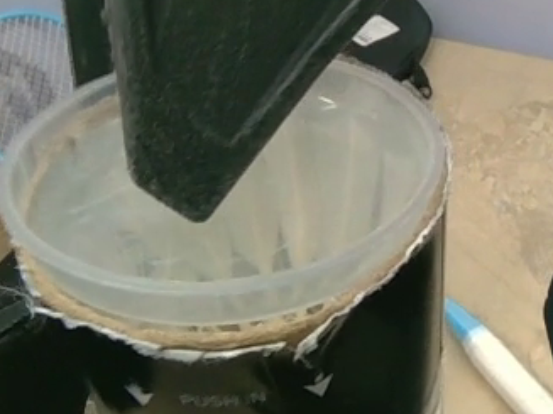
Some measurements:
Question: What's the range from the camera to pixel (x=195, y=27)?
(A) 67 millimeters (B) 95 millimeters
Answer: (B)

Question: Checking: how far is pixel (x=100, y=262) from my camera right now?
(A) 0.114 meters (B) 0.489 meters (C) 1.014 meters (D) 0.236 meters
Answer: (A)

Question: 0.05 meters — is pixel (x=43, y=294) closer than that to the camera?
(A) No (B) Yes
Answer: (A)

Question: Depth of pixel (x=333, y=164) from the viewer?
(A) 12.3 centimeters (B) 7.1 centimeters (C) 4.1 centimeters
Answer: (A)

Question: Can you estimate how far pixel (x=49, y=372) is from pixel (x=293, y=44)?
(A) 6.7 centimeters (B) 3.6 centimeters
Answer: (A)

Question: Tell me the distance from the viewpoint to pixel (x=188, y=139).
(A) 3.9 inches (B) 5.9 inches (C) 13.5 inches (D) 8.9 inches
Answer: (A)

